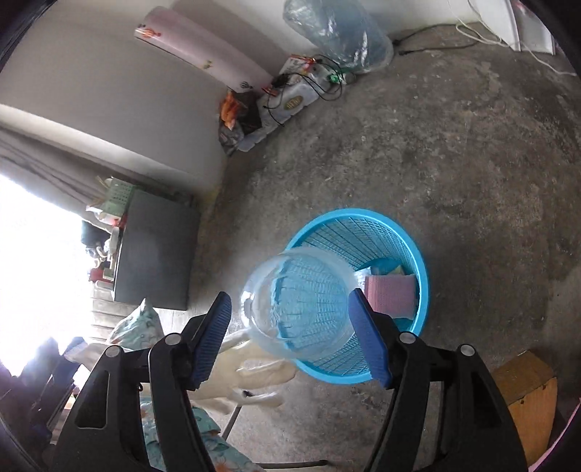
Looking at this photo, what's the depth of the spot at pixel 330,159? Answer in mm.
~651 millimeters
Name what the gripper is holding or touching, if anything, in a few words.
a clear, rounded plastic container
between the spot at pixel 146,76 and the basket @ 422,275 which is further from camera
the spot at pixel 146,76
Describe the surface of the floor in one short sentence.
The floor is grey-brown and mottled, with pale specks and stains.
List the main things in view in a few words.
blue basket, clear container, pink block, cables, patterned fabric, cardboard
